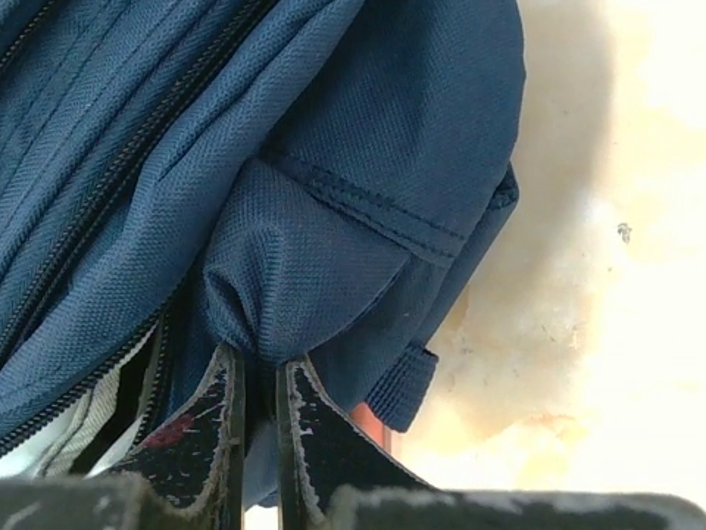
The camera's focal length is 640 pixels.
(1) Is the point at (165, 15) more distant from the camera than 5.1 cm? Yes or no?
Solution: Yes.
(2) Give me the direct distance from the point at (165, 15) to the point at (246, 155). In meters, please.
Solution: I'd say 0.031 m.
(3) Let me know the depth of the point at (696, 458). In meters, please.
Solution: Close to 0.183 m.
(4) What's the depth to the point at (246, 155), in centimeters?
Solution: About 12.3 cm.
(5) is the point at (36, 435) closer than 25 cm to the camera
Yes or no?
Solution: Yes.
